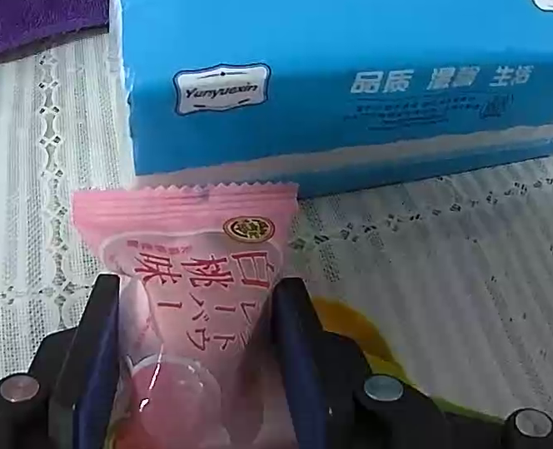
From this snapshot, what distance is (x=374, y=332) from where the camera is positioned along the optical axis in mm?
131

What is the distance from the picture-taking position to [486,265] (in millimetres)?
146

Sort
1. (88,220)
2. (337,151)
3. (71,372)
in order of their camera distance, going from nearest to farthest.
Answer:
1. (71,372)
2. (88,220)
3. (337,151)

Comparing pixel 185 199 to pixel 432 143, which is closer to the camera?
pixel 185 199

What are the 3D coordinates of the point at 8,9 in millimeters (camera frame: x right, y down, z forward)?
(-93, -75, 150)

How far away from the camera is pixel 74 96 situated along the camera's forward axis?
0.524 feet

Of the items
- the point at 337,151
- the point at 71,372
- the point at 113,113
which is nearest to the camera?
the point at 71,372

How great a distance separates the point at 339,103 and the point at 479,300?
7.2cm

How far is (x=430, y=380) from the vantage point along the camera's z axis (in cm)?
12.5

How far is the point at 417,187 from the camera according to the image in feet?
0.519

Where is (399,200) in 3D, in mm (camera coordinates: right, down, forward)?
(38, -7, 154)

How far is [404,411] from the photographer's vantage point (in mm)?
77

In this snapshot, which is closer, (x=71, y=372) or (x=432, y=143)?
(x=71, y=372)

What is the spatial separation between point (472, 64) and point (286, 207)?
5.7cm

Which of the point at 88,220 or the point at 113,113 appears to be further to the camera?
the point at 113,113

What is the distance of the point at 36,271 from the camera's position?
125 millimetres

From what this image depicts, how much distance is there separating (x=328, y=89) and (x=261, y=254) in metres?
0.039

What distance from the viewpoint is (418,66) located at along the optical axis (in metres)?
0.110

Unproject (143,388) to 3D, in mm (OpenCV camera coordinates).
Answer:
(-25, 32, 93)

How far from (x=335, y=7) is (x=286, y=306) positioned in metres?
0.067

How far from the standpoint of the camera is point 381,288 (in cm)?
13.8

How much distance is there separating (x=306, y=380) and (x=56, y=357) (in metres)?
0.045
